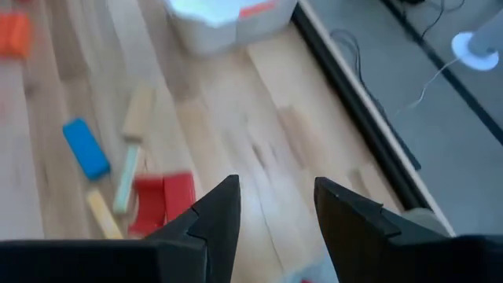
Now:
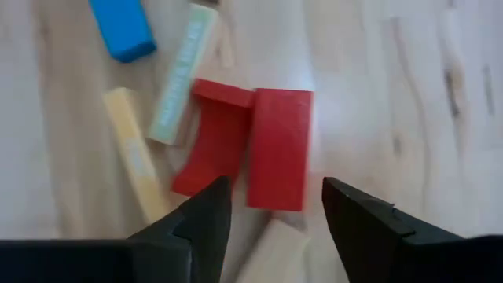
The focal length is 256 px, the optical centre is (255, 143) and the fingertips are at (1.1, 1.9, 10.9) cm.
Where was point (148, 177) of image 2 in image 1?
[115, 230]
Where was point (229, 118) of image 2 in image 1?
[153, 194]
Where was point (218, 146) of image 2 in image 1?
[151, 207]
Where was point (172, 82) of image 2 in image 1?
[122, 181]
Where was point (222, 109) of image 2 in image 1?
[150, 189]
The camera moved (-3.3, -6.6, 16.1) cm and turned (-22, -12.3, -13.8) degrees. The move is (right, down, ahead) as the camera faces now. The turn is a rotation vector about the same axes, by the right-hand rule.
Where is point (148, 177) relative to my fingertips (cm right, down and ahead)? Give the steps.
Same point in image 1: (115, 230)
Lens distortion: small
Without the rotation = (115, 230) rotated by (22, 12.3, 13.8) degrees = (179, 101)
Disparity in y = 101 - 177 = -76 px
Pixels from centre = 101 - 143 = -42 px
Depth = (focal length * move down - pixels from centre * move ahead) / disparity = (256 * (-6.6) - (-42) * 16.1) / (-76) = (-1689.6 - (-676.2)) / (-76) = -1013.4 / (-76) = 13.3 cm
Right of the camera = (x - centre x) * depth / focal length = (148 - 255) * 13.3 / 256 = -5.6 cm
Down from the camera = (y - centre y) * depth / focal length = (177 - 143) * 13.3 / 256 = 1.8 cm
Offset = (right, down, depth) - fingertips = (-5.6, 1.8, 13.3) - (1.1, 1.9, 10.9) = (-6.7, -0.1, 2.4) cm
Would closing now pinch that exact spot? no
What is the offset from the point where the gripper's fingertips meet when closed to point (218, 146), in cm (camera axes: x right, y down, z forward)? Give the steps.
Same point in image 1: (151, 207)
Lens distortion: small
Without the rotation = (151, 207) rotated by (22, 12.3, 13.8) degrees = (211, 88)
Disparity in y = 88 - 146 = -58 px
Pixels from centre = 88 - 143 = -55 px
Depth = (focal length * move down - pixels from centre * move ahead) / disparity = (256 * (-6.6) - (-55) * 16.1) / (-58) = (-1689.6 - (-885.5)) / (-58) = -804.1 / (-58) = 13.9 cm
Right of the camera = (x - centre x) * depth / focal length = (218 - 255) * 13.9 / 256 = -2.0 cm
Down from the camera = (y - centre y) * depth / focal length = (146 - 143) * 13.9 / 256 = 0.2 cm
Offset = (right, down, depth) - fingertips = (-2.0, 0.2, 13.9) - (1.1, 1.9, 10.9) = (-3.1, -1.7, 3.0) cm
Would closing now pinch that exact spot? no
